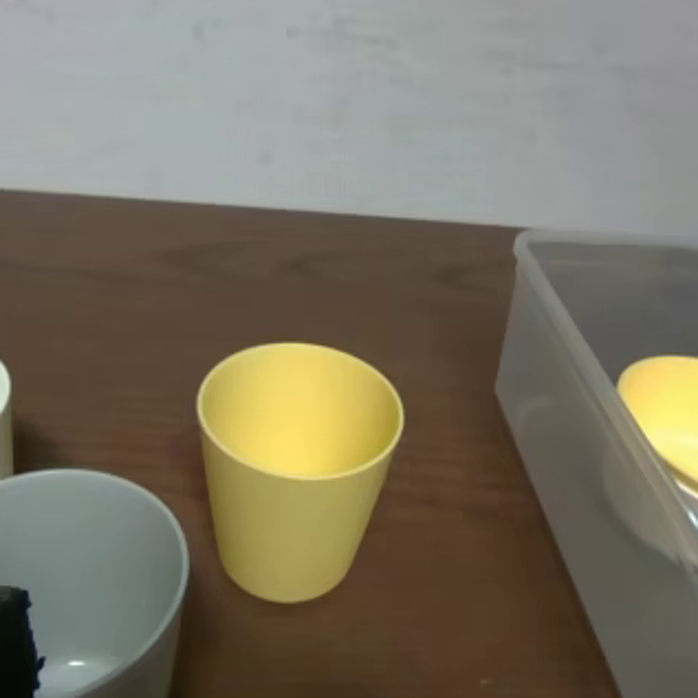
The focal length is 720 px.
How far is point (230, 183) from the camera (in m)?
0.584
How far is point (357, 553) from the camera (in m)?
0.318
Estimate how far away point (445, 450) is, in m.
0.382
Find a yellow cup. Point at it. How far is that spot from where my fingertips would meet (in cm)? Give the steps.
Where the fingertips would meet: pixel (355, 620), depth ≈ 9.5 cm
Yellow cup: pixel (300, 410), depth ≈ 30.2 cm
Forward = object depth - fingertip depth = 30.2 - 9.5 = 20.7 cm
Right of the fingertips ≈ -2.5 cm
Down from the fingertips ≈ -1.6 cm
Straight-line distance = sqrt(forward^2 + right^2 + down^2) = sqrt(20.7^2 + (-2.5)^2 + (-1.6)^2) = 20.9 cm
